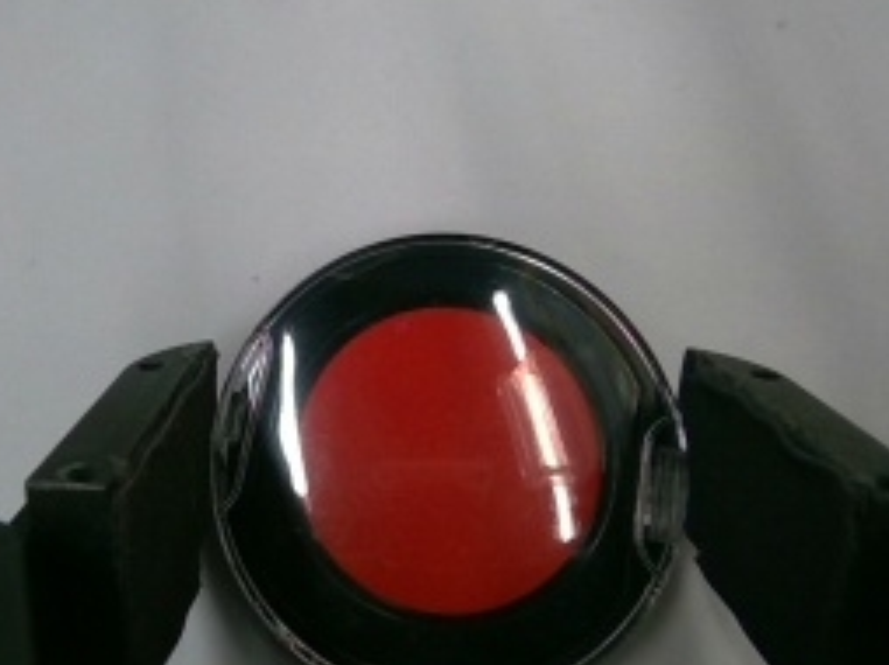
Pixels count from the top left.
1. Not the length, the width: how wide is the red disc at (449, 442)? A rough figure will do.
It's about 3cm across.
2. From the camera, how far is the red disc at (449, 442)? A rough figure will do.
Roughly 9cm from the viewpoint.
